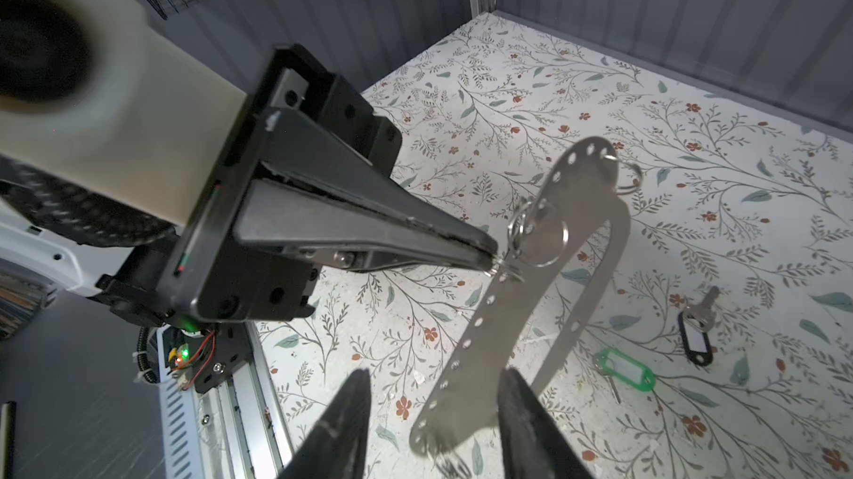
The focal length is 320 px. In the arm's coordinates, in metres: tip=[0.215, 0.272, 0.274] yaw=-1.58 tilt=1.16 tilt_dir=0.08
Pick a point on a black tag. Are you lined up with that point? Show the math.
Black tag: at (697, 338)
Spot straight below the gripper: (491, 449)
Offset right in the picture ≈ 0.209 m
Offset up in the picture ≈ 0.077 m
Picture right, in the arm's axes = (cos(yaw), sin(yaw)) = (cos(-1.58), sin(-1.58)) = (-0.009, -1.000)
Picture up, in the arm's axes = (-sin(yaw), cos(yaw)) = (1.000, -0.009)
Move = offset right · picture right + offset up · picture up = 0.209 · (-0.009, -1.000) + 0.077 · (1.000, -0.009) = (0.075, -0.210) m
Target = tip + move = (0.215, 0.272) + (0.075, -0.210) = (0.290, 0.062) m
Length of the move = √(0.075² + (-0.210)²) = 0.223 m
Lined up (within 0.02 m)? 0.223 ≥ 0.02, so no
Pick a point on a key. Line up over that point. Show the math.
Key: at (704, 310)
Spot straight below the gripper: (491, 449)
Offset right in the picture ≈ 0.224 m
Offset up in the picture ≈ 0.100 m
Picture right, in the arm's axes = (cos(yaw), sin(yaw)) = (cos(-1.58), sin(-1.58)) = (-0.009, -1.000)
Picture up, in the arm's axes = (-sin(yaw), cos(yaw)) = (1.000, -0.009)
Move = offset right · picture right + offset up · picture up = 0.224 · (-0.009, -1.000) + 0.100 · (1.000, -0.009) = (0.098, -0.225) m
Target = tip + move = (0.215, 0.272) + (0.098, -0.225) = (0.313, 0.047) m
Length of the move = √(0.098² + (-0.225)²) = 0.245 m
Already lined up (within 0.02 m)? 0.245 ≥ 0.02, so no
